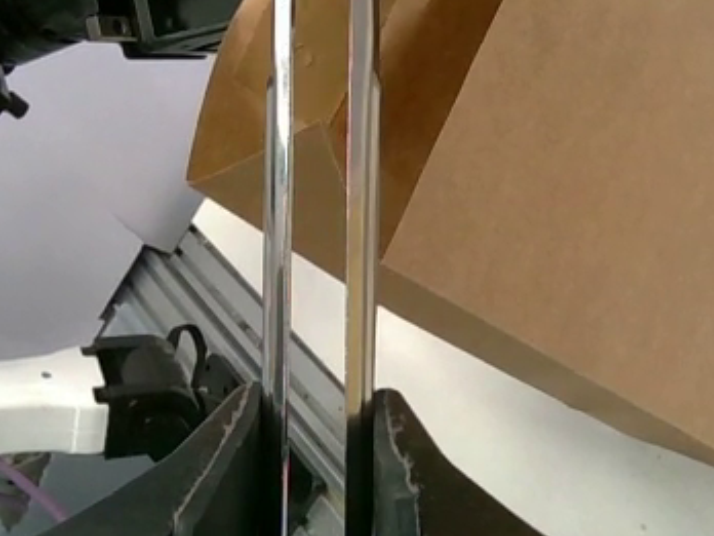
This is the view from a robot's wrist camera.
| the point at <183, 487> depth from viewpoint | 9.5 cm |
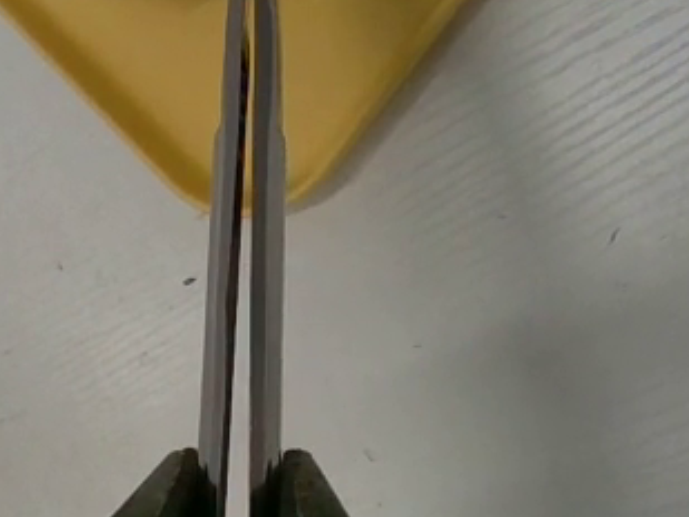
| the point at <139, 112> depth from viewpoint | 25.3 cm |
